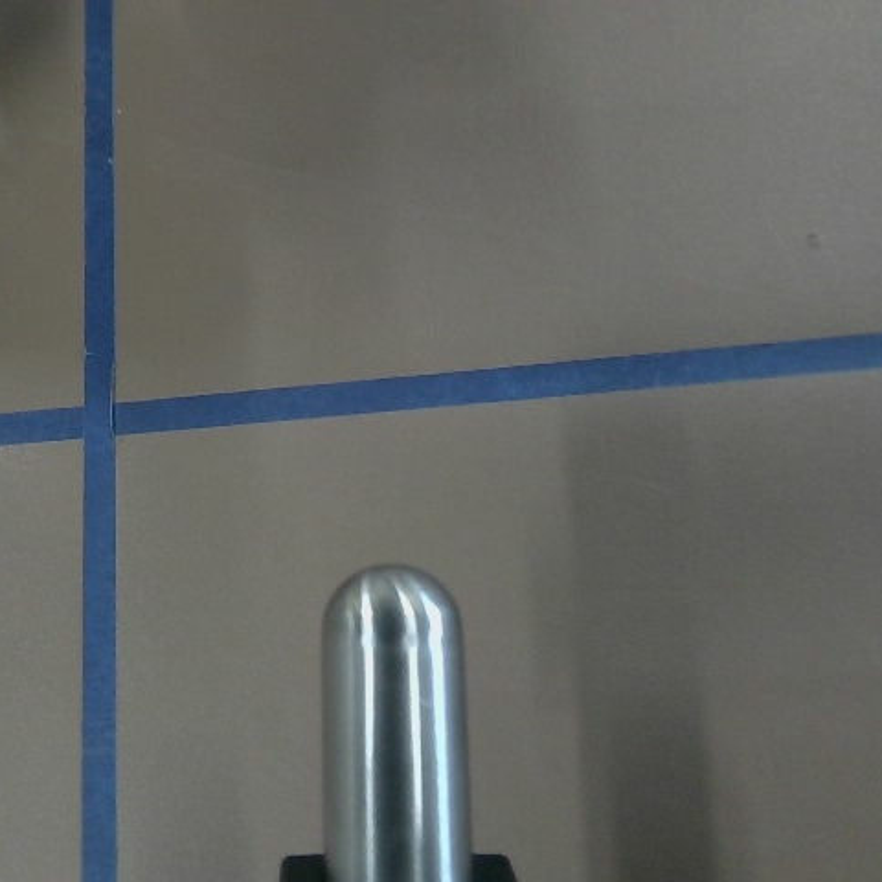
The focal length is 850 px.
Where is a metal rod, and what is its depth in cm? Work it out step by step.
Pixel: (395, 724)
Endpoints: (323, 725), (463, 723)
Span in pixels = sqrt((463 - 323)**2 + (725 - 723)**2) = 140 px
Real span ~ 2.3 cm
Distance = focal length * real span / span in pixels = 850 * 2.3 / 140 = 14.0 cm
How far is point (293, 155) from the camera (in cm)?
23.7
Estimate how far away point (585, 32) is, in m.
0.229
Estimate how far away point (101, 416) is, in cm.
23.4
